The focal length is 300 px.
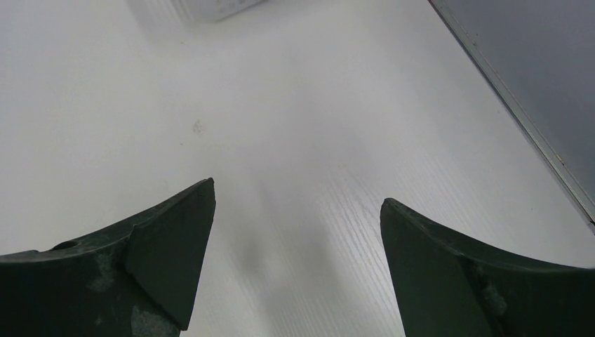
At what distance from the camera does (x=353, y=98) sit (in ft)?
0.937

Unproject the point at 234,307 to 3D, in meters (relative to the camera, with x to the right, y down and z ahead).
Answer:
(-0.053, 0.112, 0.245)

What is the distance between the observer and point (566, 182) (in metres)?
0.267

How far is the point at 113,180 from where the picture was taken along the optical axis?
270mm

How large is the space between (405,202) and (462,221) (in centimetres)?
5.0

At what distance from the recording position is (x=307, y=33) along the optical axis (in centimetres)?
30.3

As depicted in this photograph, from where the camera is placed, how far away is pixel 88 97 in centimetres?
28.9

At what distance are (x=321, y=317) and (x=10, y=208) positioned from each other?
0.286m

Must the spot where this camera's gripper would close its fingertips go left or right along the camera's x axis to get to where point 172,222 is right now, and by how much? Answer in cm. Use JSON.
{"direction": "left", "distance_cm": 4.2}

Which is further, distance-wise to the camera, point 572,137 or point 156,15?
point 156,15

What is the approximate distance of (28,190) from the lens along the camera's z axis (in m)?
0.269

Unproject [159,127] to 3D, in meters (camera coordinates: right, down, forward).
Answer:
(-0.130, -0.039, 0.281)

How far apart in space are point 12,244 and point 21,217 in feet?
0.077

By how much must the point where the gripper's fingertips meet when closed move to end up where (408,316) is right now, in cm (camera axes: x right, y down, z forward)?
(4.3, 3.7, -4.0)

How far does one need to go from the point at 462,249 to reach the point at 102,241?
0.326ft

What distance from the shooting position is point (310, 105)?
0.934 ft

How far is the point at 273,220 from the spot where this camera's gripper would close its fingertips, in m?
0.116

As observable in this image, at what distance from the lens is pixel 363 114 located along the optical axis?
0.924 ft

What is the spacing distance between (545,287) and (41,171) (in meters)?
0.355

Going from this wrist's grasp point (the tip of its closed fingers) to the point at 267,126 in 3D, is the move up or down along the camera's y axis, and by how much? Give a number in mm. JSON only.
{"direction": "up", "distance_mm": 56}

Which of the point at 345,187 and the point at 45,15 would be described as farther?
the point at 45,15

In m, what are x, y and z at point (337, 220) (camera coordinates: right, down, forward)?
(0.032, 0.044, 0.260)

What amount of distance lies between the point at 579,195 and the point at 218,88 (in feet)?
1.115

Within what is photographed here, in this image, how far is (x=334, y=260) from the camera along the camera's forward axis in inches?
9.95
